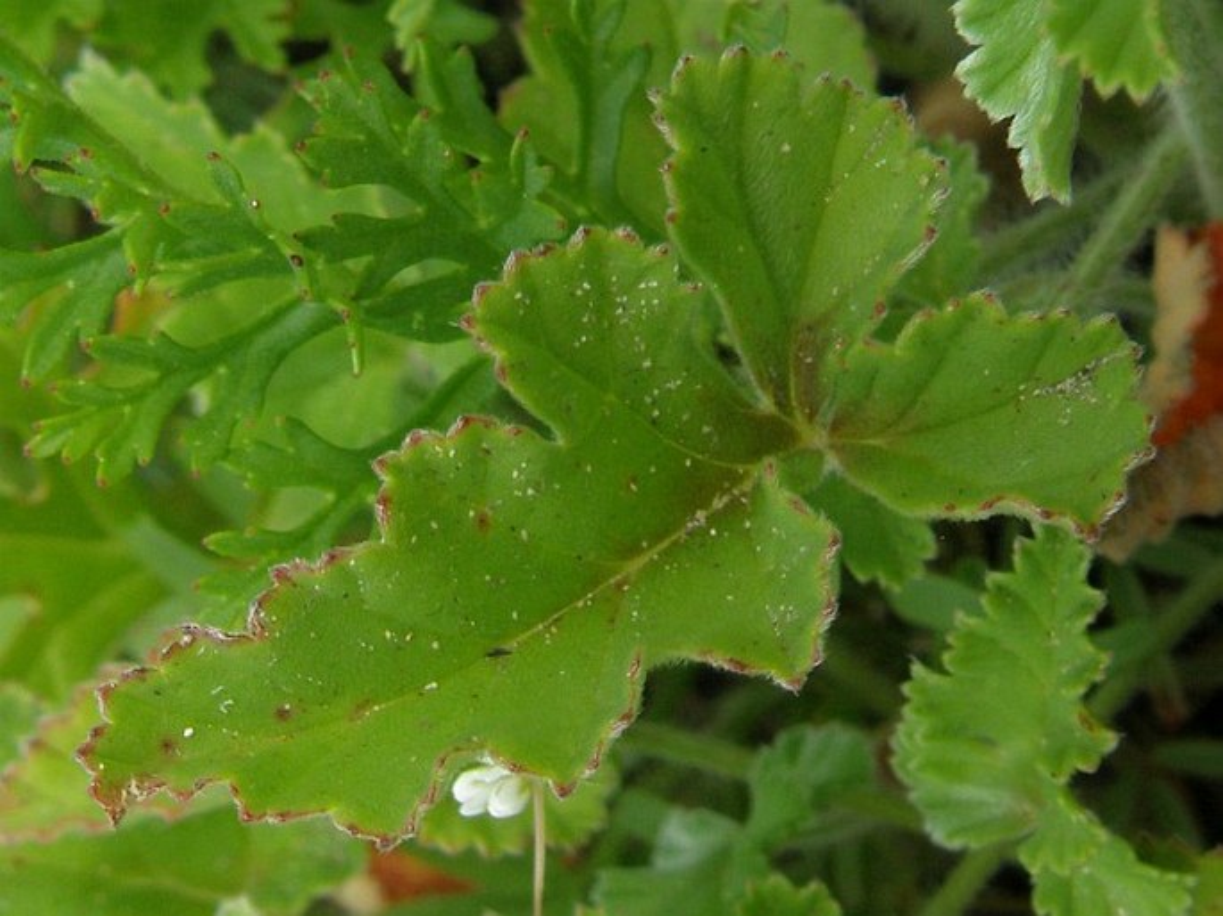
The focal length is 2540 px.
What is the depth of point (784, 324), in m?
0.14
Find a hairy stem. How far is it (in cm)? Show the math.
Pixel: (1122, 224)
Opposite edges: (1066, 308), (1181, 136)
Apparent size = sqrt((1181 - 1066)^2 + (308 - 136)^2) = 207 px
Real size: about 1.4 cm
Depth = focal length * real size / apparent size = 2540 * 1.4 / 207 = 17.2 cm
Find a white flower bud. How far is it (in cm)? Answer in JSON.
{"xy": [490, 791], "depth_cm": 15.3}
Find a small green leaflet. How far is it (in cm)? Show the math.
Pixel: (507, 575)
Opposite edges: (116, 811), (748, 404)
Apparent size = sqrt((748 - 116)^2 + (811 - 404)^2) = 752 px
Real size: about 4.1 cm
Depth = focal length * real size / apparent size = 2540 * 4.1 / 752 = 13.8 cm
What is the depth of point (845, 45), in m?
0.18
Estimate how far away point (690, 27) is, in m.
0.18
